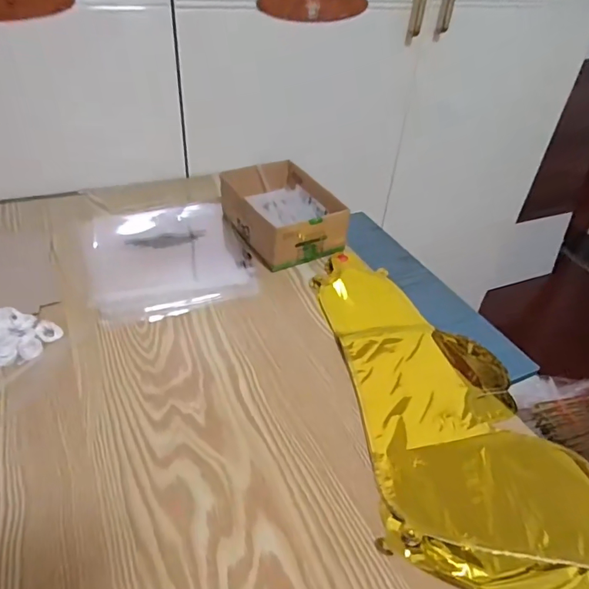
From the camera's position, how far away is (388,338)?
537mm

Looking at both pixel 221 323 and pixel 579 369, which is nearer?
pixel 221 323

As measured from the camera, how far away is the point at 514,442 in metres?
0.443

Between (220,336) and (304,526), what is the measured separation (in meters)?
0.236

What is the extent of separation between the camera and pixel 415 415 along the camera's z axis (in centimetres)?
46.6

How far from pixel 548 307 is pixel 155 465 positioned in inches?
82.29

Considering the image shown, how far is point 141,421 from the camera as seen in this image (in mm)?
446

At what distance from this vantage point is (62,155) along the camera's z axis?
2.622 feet

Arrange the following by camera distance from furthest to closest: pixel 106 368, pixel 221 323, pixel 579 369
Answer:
pixel 579 369
pixel 221 323
pixel 106 368

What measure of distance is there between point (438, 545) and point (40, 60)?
2.706ft

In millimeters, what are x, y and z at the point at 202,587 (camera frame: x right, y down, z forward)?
(-67, 214, 341)

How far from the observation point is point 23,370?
48.5 centimetres

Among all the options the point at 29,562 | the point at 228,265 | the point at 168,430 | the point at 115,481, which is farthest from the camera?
the point at 228,265

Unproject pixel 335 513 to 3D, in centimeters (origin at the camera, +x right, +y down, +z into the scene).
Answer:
(3.4, 18.2, 38.9)

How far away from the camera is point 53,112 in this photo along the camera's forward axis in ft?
2.498

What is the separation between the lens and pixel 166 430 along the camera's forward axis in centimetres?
44.1

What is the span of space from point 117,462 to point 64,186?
1.916ft

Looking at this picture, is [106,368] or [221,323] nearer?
[106,368]

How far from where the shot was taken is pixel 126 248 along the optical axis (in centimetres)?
66.3

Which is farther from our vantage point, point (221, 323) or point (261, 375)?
point (221, 323)

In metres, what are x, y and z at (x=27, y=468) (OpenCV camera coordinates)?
(-0.231, 0.151, 0.404)

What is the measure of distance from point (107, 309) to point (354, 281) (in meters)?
0.317

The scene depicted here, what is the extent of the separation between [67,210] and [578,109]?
203.0 centimetres
